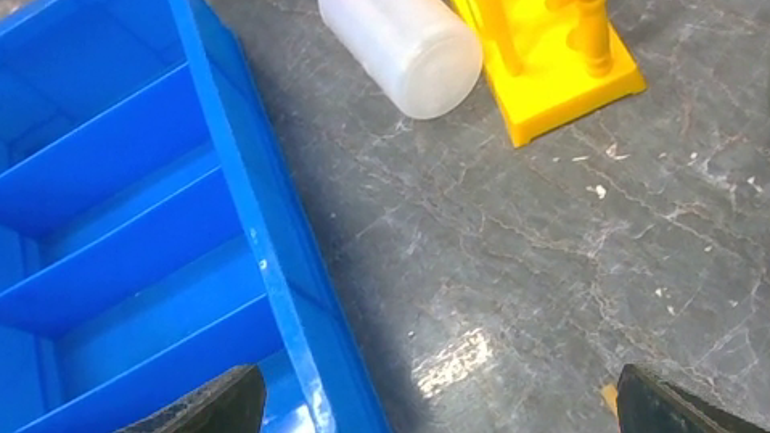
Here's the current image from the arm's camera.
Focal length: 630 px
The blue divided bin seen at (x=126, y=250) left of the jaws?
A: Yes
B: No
A: Yes
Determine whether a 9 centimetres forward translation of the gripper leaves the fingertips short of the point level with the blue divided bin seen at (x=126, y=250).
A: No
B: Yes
B: Yes
